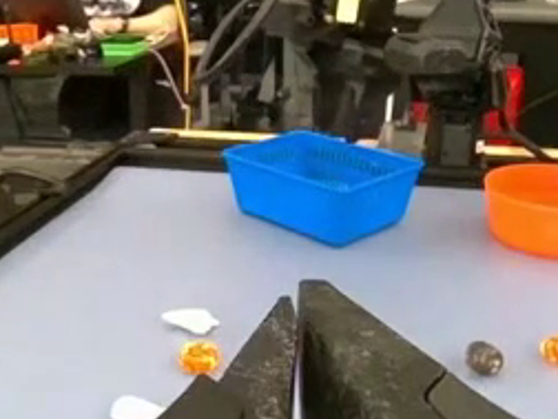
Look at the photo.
Tell me whether the surface at x=459, y=313 is closer to the camera than the surface at x=366, y=335.
A. Yes B. No
B. No
How far is the surface at x=178, y=377 away from the surface at x=503, y=267?
A. 14.6cm B. 28.1cm C. 7.6cm
B. 28.1cm
So how far away from us is the surface at x=319, y=338 in this picture?
A. 35.6cm B. 17.5cm C. 8.6cm
C. 8.6cm
By how much does the camera's distance to the surface at x=67, y=14 exceed its distance to the surface at x=503, y=267?
A. 364.8cm B. 176.3cm
B. 176.3cm
Taking depth into account, what's the distance between the surface at x=548, y=103 and the surface at x=366, y=335?
A. 49.5cm B. 221.8cm C. 104.8cm D. 469.2cm
C. 104.8cm
What's the camera depth reading for the surface at x=548, y=103?
A. 105.2cm B. 196.8cm
A. 105.2cm
At what distance from the camera does the surface at x=178, y=377 appear?
A. 71.5cm B. 14.3cm C. 24.4cm D. 41.8cm
D. 41.8cm
